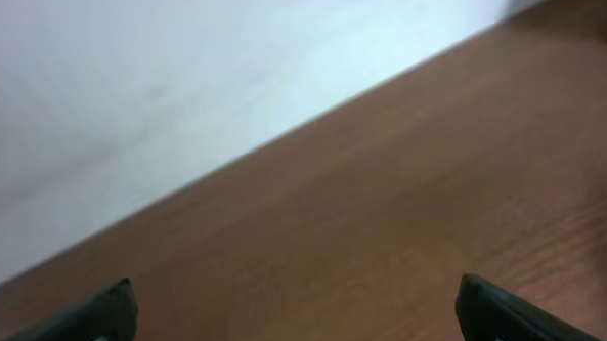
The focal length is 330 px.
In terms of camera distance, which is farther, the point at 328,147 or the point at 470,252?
the point at 328,147

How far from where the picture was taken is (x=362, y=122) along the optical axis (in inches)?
21.76

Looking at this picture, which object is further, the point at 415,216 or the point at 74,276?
the point at 74,276

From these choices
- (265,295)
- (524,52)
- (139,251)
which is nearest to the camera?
(265,295)

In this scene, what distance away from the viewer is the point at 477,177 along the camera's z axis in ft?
1.303

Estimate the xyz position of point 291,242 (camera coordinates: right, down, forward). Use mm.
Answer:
(-16, 90, 419)

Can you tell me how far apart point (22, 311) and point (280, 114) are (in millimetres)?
509

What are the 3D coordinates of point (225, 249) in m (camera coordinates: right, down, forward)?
(-0.105, 0.106, 0.445)

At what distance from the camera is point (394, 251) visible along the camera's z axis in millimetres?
362

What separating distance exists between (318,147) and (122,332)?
469mm

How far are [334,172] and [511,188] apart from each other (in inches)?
8.69

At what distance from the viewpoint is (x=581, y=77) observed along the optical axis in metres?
0.462

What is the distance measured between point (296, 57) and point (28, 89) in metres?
0.379

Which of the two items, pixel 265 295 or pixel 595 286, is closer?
pixel 595 286

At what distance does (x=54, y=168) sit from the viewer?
500 millimetres

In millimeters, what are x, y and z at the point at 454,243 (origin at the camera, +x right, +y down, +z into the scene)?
(158, 76, 345)

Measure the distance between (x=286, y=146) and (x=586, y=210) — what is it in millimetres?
404

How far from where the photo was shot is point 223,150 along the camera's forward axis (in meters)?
0.585

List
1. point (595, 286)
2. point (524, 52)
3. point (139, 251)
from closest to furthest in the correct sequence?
point (595, 286) → point (139, 251) → point (524, 52)

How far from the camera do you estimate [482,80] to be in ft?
1.735

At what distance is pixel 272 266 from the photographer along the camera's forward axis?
400mm

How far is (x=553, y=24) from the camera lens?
581 millimetres

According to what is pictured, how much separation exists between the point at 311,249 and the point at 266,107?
0.275m
